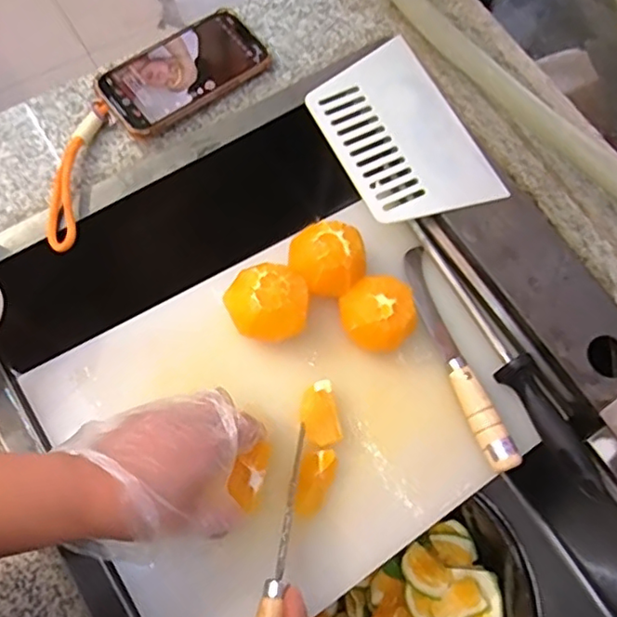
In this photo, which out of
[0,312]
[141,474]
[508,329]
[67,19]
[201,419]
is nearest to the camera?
[141,474]

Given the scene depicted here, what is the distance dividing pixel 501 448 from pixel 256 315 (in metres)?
0.214

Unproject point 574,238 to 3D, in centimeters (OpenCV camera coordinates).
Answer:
(23.0, -6.1, 51.7)

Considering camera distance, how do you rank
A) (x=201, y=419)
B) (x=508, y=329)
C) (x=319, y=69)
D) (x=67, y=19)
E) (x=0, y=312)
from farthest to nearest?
(x=67, y=19), (x=319, y=69), (x=508, y=329), (x=0, y=312), (x=201, y=419)

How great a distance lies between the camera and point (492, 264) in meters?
0.501

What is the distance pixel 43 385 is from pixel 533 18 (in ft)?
3.917

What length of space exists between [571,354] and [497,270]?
0.290 feet

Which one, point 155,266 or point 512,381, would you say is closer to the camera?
point 512,381

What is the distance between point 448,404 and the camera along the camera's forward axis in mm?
488

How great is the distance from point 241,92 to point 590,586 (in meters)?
0.623

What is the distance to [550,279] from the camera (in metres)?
0.502

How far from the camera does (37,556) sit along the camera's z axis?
41.3 cm

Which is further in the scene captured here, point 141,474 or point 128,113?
point 128,113

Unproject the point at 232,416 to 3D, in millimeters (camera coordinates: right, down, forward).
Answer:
(-51, 73, 402)

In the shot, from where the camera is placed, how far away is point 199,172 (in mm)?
541

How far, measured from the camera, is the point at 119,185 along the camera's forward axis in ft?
1.655

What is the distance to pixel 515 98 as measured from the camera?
463 mm

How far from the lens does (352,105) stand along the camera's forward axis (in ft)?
1.779

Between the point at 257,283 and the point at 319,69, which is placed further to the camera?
the point at 319,69

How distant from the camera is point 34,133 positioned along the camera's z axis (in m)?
0.517

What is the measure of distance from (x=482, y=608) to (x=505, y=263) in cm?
31.2

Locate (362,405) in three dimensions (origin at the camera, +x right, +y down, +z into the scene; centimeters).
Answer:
(4.5, 8.0, 49.2)

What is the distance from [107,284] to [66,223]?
0.317 feet
